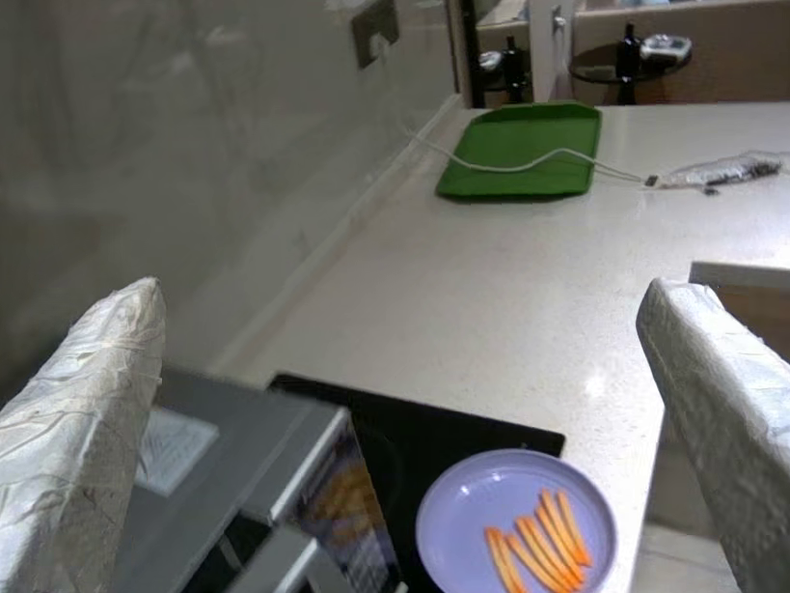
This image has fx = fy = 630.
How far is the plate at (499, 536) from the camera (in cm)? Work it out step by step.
True span ≈ 20.0 cm
Edge pixels: (417, 536), (615, 536)
Span in pixels = 615 - 417 = 198 px
Depth = focal length × true span / span in pixels = 630 × 20.0 / 198 = 63.6 cm
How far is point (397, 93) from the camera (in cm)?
131.1
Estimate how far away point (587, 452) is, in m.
0.731
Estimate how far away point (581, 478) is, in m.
0.679
